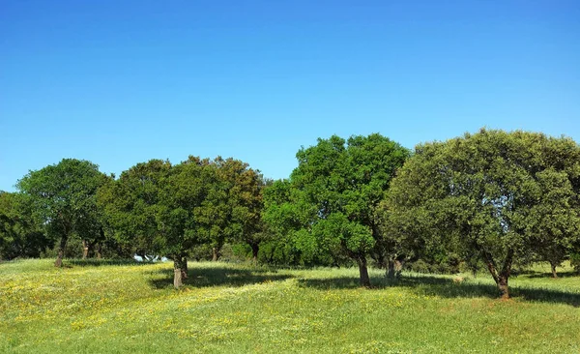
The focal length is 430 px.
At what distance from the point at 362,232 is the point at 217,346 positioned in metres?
16.6

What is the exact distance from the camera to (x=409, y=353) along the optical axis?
770 inches

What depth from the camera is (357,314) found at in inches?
1073

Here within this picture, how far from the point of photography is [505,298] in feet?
97.0

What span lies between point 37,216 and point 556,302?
57.9 metres

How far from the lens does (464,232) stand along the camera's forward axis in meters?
29.8

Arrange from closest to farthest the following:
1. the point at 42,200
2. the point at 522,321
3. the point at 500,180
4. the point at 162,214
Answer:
the point at 522,321 < the point at 500,180 < the point at 162,214 < the point at 42,200

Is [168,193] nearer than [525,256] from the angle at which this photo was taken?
No

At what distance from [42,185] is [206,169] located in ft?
89.0

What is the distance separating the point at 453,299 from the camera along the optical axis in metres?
30.5

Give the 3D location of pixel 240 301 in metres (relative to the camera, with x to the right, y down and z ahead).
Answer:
(-3.77, 9.42, 32.69)

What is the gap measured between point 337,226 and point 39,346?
21.4 meters

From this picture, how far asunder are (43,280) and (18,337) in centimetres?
2294

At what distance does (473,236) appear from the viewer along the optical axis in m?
28.4

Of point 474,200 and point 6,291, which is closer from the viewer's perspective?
point 474,200

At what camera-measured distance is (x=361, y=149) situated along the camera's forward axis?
37.5 metres

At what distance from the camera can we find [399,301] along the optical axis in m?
30.3

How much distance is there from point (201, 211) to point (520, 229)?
26768 millimetres

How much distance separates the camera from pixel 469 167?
29.5 metres

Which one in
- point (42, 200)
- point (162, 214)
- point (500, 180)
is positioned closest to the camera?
point (500, 180)

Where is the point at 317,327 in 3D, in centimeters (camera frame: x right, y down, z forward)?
(159, 869, 2494)

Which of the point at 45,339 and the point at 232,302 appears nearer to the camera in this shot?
the point at 45,339

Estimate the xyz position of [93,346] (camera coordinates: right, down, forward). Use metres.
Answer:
(-10.38, 8.95, 22.75)
